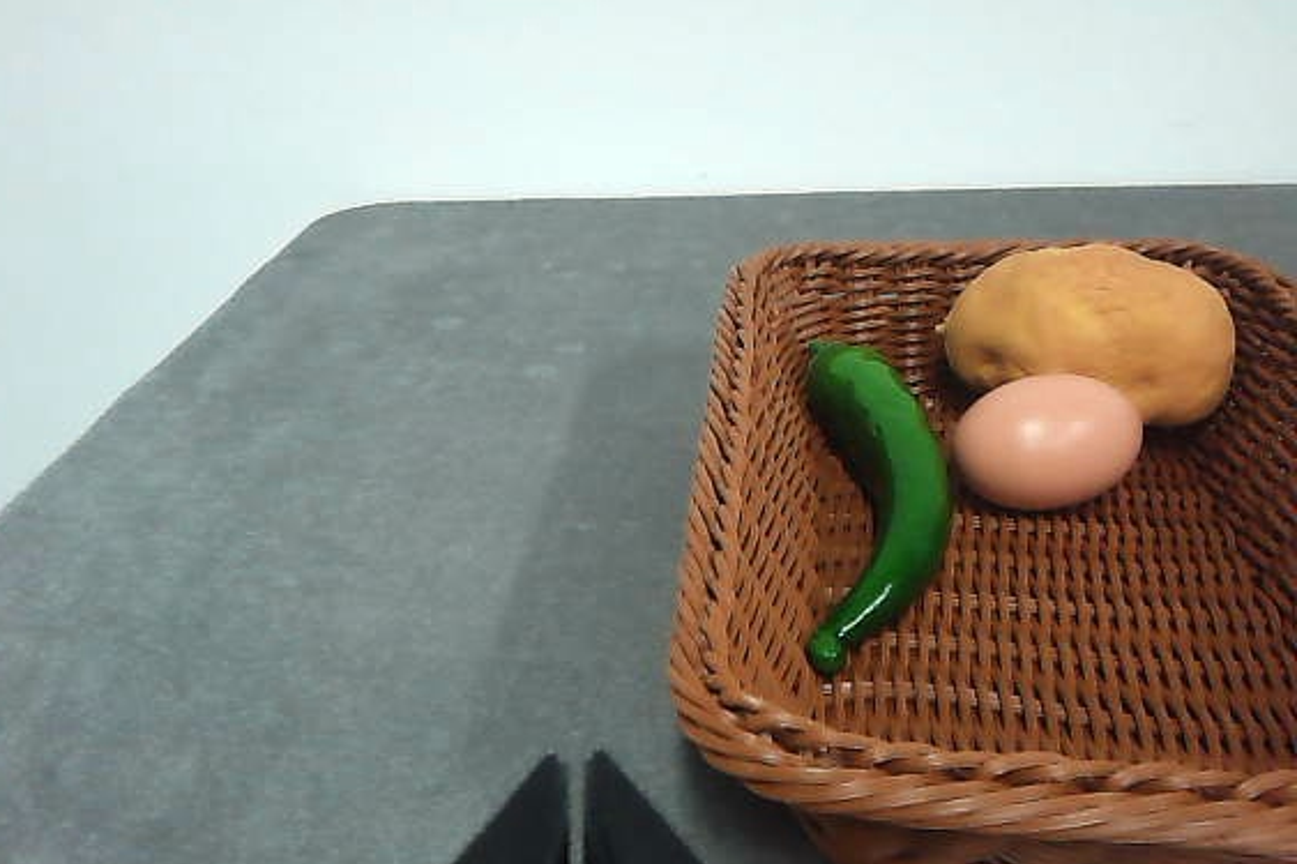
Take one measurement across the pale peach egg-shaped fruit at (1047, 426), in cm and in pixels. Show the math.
Real size ~ 4.3 cm
Edge pixels: (1047, 376), (1047, 510)
Size in pixels = 510 - 376 = 134 px
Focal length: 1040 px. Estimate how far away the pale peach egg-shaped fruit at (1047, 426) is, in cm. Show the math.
Distance from the camera = focal length * real size / size in pixels = 1040 * 4.3 / 134 = 33.4 cm
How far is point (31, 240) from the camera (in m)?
0.768
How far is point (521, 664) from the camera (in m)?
0.317
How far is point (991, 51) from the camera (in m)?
0.643
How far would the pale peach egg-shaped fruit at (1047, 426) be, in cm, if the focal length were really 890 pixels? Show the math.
Distance from the camera = focal length * real size / size in pixels = 890 * 4.3 / 134 = 28.6 cm
